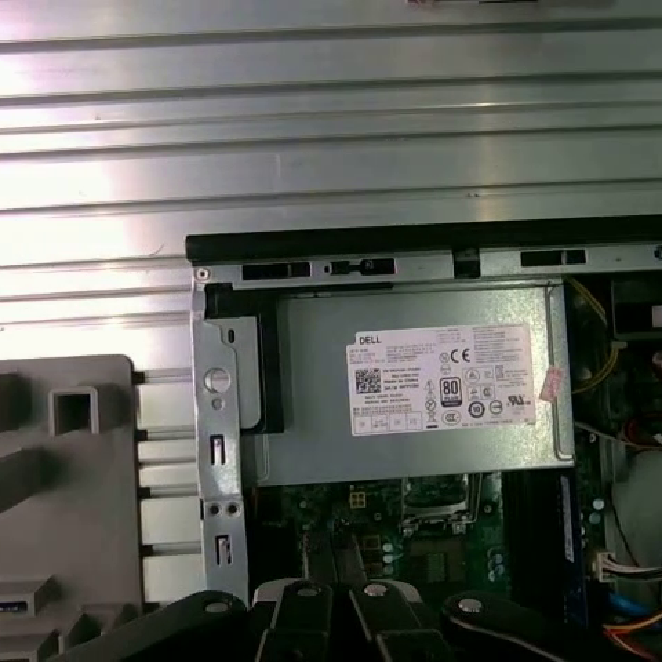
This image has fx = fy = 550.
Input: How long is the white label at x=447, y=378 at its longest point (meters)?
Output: ~0.078 meters
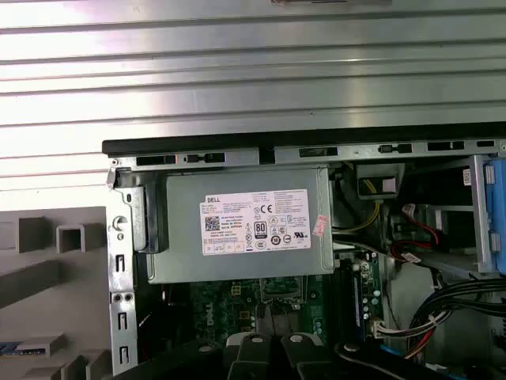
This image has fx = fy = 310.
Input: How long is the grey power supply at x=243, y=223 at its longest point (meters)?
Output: ~0.115 meters
